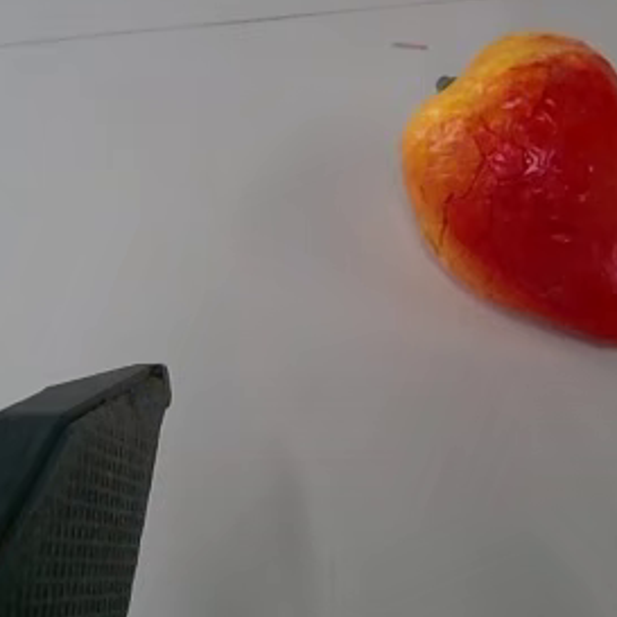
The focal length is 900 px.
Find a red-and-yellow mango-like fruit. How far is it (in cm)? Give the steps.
Position in the image: (527, 154)
Edges: (487, 48), (585, 335)
Apparent size = sqrt((585 - 487)**2 + (335 - 48)**2) = 303 px
Actual size ~ 6.5 cm
Distance = focal length * actual size / apparent size = 900 * 6.5 / 303 = 19.3 cm
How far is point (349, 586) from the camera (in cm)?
14.6
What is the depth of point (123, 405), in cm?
9.1
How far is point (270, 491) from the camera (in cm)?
16.0
